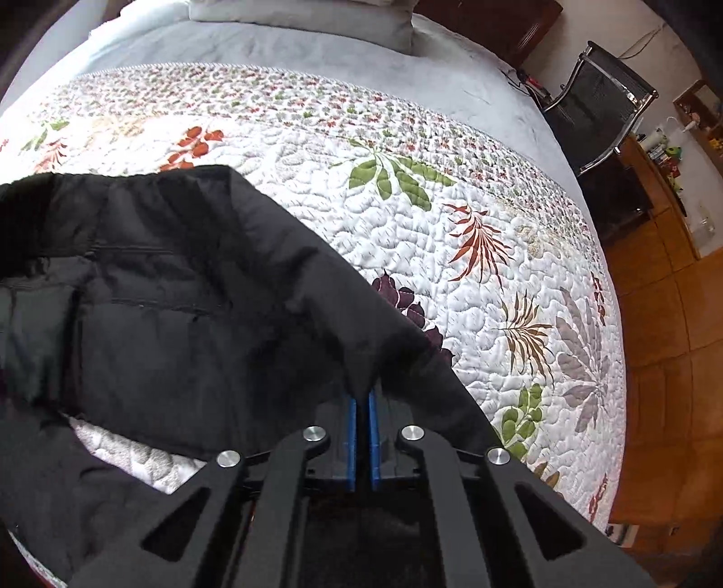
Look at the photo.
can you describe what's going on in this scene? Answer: a gripper is reaching down to a black garment spread over a bed with a white, leaf-patterned quilt. a pillow sits at the far end, and there's a black chair with a shiny metal frame off to the right. next to the chair is some brown wooden furniture with small items on it.
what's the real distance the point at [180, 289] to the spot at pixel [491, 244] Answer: The vector from the point at [180, 289] to the spot at pixel [491, 244] has a length of 11 in.
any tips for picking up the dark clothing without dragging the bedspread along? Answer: pinch just a fold of the black fabric and lift it straight up, so the quilt underneath stays put.
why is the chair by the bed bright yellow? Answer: it isn't, the chair is black.
